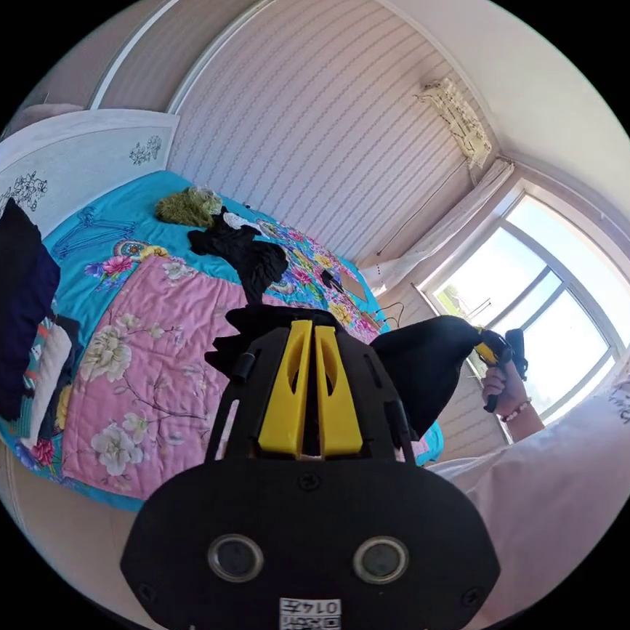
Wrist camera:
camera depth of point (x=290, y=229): 2.48 metres
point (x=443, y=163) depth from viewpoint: 2.15 metres
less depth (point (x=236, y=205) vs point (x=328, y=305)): point (x=328, y=305)
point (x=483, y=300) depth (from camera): 2.27 metres
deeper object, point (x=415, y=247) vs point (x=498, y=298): point (x=415, y=247)
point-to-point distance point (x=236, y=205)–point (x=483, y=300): 3.38 metres
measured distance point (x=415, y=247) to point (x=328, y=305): 2.17 metres
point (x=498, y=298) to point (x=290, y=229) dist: 2.93 metres
